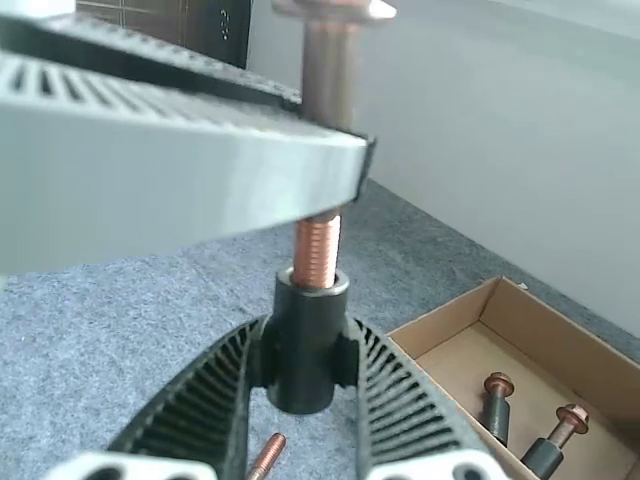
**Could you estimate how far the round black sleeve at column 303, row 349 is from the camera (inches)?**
4.2 in.

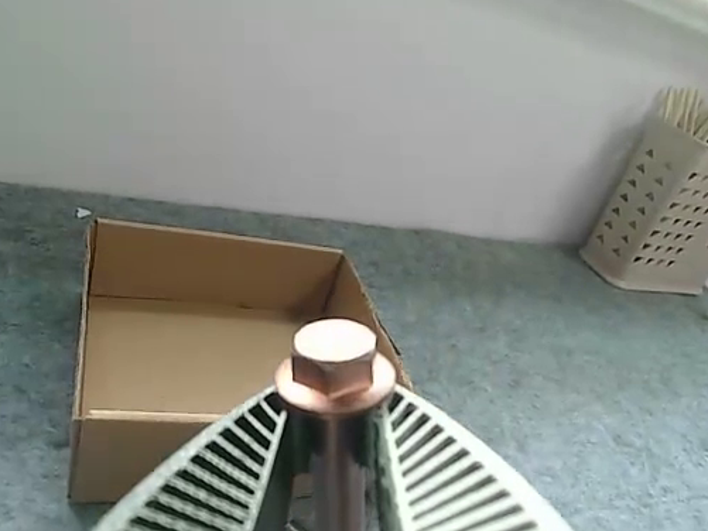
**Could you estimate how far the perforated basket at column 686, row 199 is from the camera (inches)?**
23.8 in.

